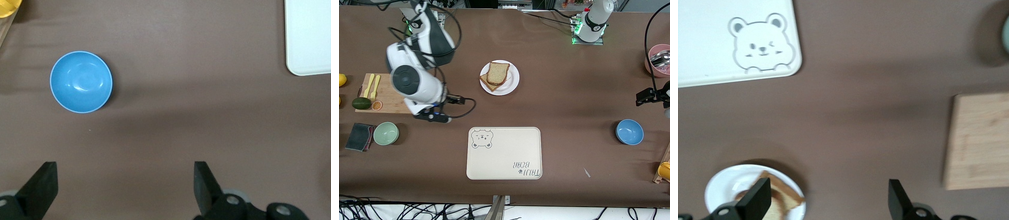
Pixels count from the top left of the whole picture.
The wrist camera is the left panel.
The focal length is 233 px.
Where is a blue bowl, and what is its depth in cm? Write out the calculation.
Location: (80, 82)
Endpoints: (81, 51), (81, 113)
Size in the image = 113 - 51 = 62 px
Physical size ~ 13.5 cm
Distance = focal length * physical size / size in the image = 233 * 13.5 / 62 = 50.7 cm
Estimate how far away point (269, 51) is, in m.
0.523
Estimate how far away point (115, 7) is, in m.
0.522
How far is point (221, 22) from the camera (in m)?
0.519
